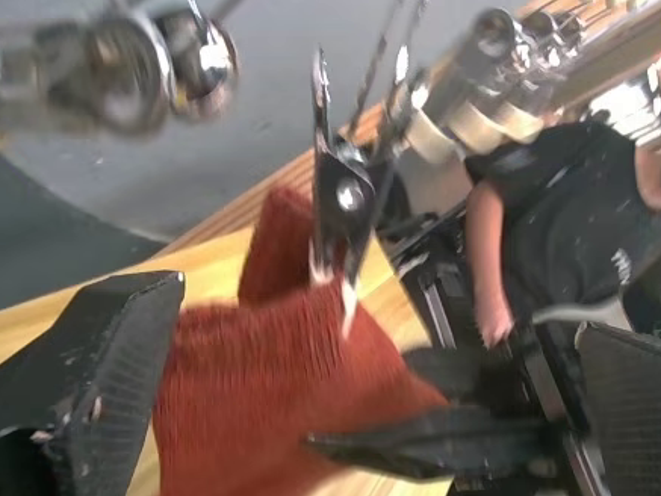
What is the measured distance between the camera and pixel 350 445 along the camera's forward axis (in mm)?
124

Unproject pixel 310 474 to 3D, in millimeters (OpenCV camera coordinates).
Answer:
(-4, 51, 130)

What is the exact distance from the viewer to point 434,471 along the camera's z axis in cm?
12.9

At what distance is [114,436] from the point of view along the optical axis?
2.70 inches

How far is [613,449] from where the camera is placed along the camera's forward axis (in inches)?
3.42

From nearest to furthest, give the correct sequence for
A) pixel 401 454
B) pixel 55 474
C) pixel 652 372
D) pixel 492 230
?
pixel 55 474 < pixel 652 372 < pixel 401 454 < pixel 492 230

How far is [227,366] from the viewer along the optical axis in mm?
123

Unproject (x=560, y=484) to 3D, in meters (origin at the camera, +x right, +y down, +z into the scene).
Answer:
(0.055, 0.057, 0.137)

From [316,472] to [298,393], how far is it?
0.069 feet

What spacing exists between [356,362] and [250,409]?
0.024m

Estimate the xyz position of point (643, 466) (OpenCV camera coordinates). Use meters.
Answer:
(0.044, 0.030, 0.079)

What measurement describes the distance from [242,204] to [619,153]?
0.714 m

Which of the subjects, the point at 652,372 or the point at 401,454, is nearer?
the point at 652,372

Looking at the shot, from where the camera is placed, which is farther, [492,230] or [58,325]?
[492,230]

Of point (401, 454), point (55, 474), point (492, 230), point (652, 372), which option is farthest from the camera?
point (492, 230)

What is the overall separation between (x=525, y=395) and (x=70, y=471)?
4.85 inches

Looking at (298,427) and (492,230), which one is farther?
(492,230)

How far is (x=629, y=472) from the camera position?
82 millimetres

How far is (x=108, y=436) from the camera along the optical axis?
0.067 meters

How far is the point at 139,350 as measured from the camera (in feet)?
0.256

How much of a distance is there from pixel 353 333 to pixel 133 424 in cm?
5.9

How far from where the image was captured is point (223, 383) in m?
0.122

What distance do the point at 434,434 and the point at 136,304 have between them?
7.7cm
